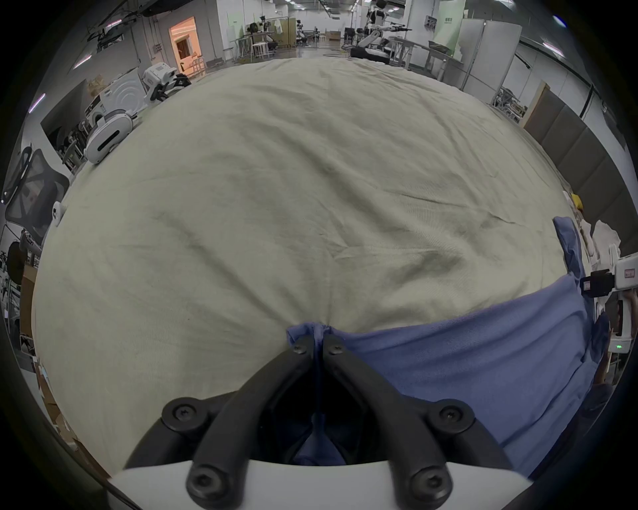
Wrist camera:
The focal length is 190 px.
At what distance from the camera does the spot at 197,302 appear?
Roughly 9.6cm.

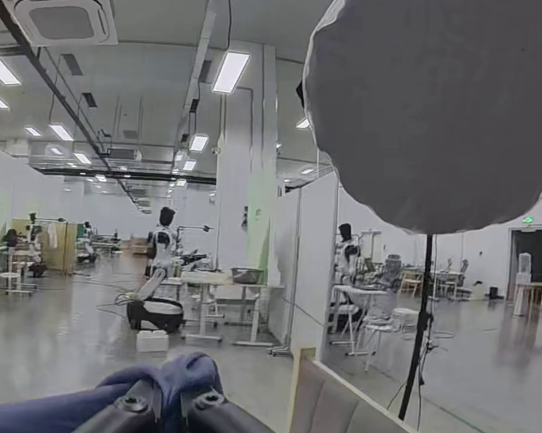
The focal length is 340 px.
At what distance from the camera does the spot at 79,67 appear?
Roughly 607.2cm.

